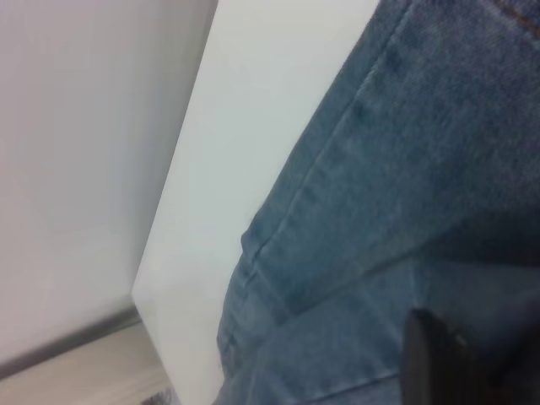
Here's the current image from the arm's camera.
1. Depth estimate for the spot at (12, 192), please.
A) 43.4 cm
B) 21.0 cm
A) 43.4 cm
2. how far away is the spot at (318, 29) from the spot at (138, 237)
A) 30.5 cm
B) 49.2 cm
B) 49.2 cm
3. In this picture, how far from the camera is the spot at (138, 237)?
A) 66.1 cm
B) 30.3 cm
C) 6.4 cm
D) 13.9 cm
A) 66.1 cm
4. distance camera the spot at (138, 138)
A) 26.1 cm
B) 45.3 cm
B) 45.3 cm
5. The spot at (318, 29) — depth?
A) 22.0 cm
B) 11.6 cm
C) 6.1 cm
A) 22.0 cm
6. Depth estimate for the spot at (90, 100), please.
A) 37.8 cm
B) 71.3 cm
A) 37.8 cm
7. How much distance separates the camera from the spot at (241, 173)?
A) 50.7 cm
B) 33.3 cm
B) 33.3 cm
